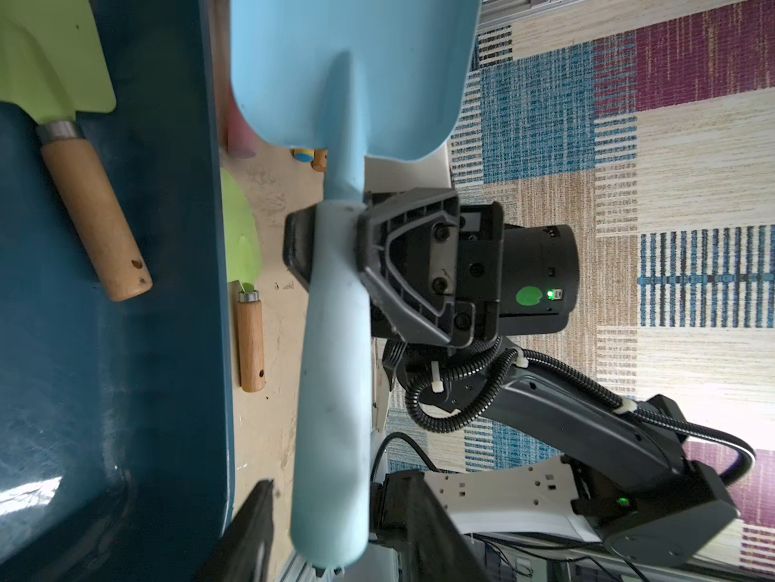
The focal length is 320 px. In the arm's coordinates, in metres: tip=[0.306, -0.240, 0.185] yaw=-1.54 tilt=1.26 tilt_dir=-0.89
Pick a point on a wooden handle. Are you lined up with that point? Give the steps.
Wooden handle: at (78, 174)
Where the gripper would land, going straight down: (345, 466)
Offset right in the picture ≈ -0.001 m
Offset up in the picture ≈ 0.111 m
Picture right, in the arm's axes = (cos(yaw), sin(yaw)) = (cos(-1.54), sin(-1.54)) = (0.031, -1.000)
Picture up, in the arm's axes = (-sin(yaw), cos(yaw)) = (1.000, 0.031)
Move = offset right × picture right + offset up × picture up = -0.001 × (0.031, -1.000) + 0.111 × (1.000, 0.031) = (0.111, 0.004) m
Target = tip + move = (0.306, -0.240) + (0.111, 0.004) = (0.417, -0.236) m
Distance to move = √(0.111² + 0.004²) = 0.111 m
Lined up (within 0.02 m)? 0.111 ≥ 0.02, so no
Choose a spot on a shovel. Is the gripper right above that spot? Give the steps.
Shovel: at (369, 93)
Where the gripper would land, going straight down: (345, 466)
Offset right in the picture ≈ -0.006 m, ignoring height (the point only appears right of the landing spot because of the viewpoint)
Offset up in the picture ≈ 0.105 m
Picture right, in the arm's axes = (cos(yaw), sin(yaw)) = (cos(-1.54), sin(-1.54)) = (0.031, -1.000)
Picture up, in the arm's axes = (-sin(yaw), cos(yaw)) = (1.000, 0.031)
Move = offset right × picture right + offset up × picture up = -0.006 × (0.031, -1.000) + 0.105 × (1.000, 0.031) = (0.105, 0.009) m
Target = tip + move = (0.306, -0.240) + (0.105, 0.009) = (0.411, -0.231) m
Distance to move = √(0.105² + 0.009²) = 0.105 m
Lined up (within 0.02 m)? 0.105 ≥ 0.02, so no
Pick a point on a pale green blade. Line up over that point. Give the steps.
Pale green blade: at (23, 53)
Where the gripper would land, going straight down: (345, 466)
Offset right in the picture ≈ -0.024 m
Offset up in the picture ≈ 0.160 m
Picture right, in the arm's axes = (cos(yaw), sin(yaw)) = (cos(-1.54), sin(-1.54)) = (0.031, -1.000)
Picture up, in the arm's axes = (-sin(yaw), cos(yaw)) = (1.000, 0.031)
Move = offset right × picture right + offset up × picture up = -0.024 × (0.031, -1.000) + 0.160 × (1.000, 0.031) = (0.159, 0.029) m
Target = tip + move = (0.306, -0.240) + (0.159, 0.029) = (0.465, -0.211) m
Distance to move = √(0.159² + 0.029²) = 0.162 m
Already lined up (within 0.02 m)? 0.162 ≥ 0.02, so no
